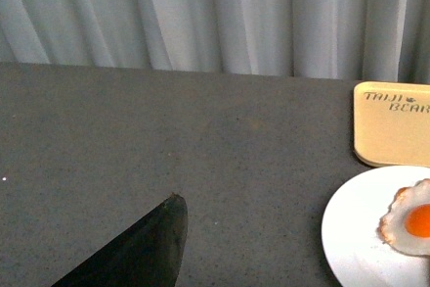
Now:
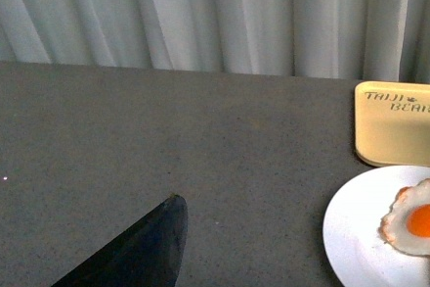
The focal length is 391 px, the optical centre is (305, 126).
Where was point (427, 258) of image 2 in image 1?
[426, 258]
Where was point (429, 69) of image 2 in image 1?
[428, 69]
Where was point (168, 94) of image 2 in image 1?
[167, 95]
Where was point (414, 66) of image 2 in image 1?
[413, 66]
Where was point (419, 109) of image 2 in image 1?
[418, 109]
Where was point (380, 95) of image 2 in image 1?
[379, 95]
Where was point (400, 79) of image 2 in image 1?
[399, 80]
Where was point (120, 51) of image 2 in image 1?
[119, 52]
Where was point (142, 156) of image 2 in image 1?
[141, 156]
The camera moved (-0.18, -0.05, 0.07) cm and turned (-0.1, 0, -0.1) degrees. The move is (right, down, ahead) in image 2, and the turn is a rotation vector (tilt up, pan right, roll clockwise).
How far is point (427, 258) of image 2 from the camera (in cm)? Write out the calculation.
Same point in image 1: (426, 258)
Lens distortion: small
Without the rotation = (426, 258) rotated by (0.1, 0, 0.1) degrees = (426, 257)
Parallax in x = 426 − 427 = -1 px, too small to triangulate
Depth ≈ 37.5 cm
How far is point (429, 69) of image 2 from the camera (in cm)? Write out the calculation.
Same point in image 1: (428, 69)
Lens distortion: small
Without the rotation = (428, 69) rotated by (0.1, 0, 0.1) degrees = (428, 69)
Parallax in x = 428 − 429 = -1 px, too small to triangulate
Depth ≈ 69.7 cm
